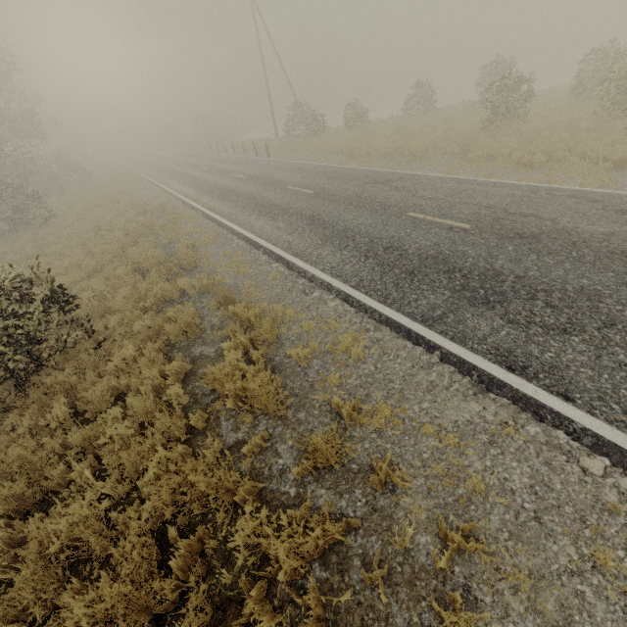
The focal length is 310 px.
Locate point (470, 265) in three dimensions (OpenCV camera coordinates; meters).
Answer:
(3.27, -1.01, 6.52)

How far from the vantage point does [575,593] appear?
2.70 m

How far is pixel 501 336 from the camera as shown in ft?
16.1

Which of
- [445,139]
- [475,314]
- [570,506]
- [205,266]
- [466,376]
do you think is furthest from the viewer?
[445,139]

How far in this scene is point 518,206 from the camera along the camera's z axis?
8.26 metres

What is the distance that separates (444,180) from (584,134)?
6.20 meters

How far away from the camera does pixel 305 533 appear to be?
3.38 m

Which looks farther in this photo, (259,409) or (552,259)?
(552,259)

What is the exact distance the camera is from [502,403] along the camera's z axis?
4.18m

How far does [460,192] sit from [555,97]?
16694 mm

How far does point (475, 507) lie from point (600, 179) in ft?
34.3

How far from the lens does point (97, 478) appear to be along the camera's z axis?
479 cm

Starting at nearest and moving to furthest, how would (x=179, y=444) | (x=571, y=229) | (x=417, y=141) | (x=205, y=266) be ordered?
(x=179, y=444), (x=571, y=229), (x=205, y=266), (x=417, y=141)

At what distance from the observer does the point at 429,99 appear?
24.1 m

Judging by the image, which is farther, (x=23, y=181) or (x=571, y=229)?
(x=23, y=181)

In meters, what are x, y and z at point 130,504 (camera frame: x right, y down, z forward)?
(-2.54, 2.65, 4.36)

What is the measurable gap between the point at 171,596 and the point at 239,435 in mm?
1854

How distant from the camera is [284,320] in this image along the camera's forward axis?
6488mm

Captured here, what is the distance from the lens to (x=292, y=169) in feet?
58.0

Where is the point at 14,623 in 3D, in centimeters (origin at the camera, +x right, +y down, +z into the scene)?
(-328, 340, 344)

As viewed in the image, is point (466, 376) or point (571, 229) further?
point (571, 229)
